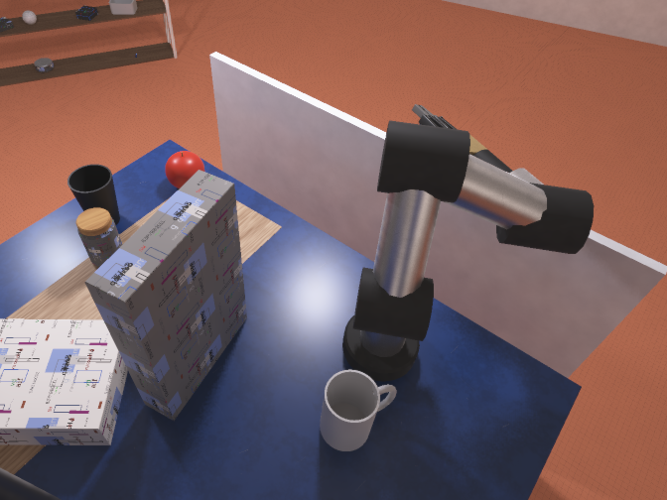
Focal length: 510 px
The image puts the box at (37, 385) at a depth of 68.6 cm.
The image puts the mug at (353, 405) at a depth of 77.0 cm.
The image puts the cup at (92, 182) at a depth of 93.8 cm.
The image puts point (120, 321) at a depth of 54.5 cm.
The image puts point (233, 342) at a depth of 82.6 cm.
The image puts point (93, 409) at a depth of 67.2 cm.
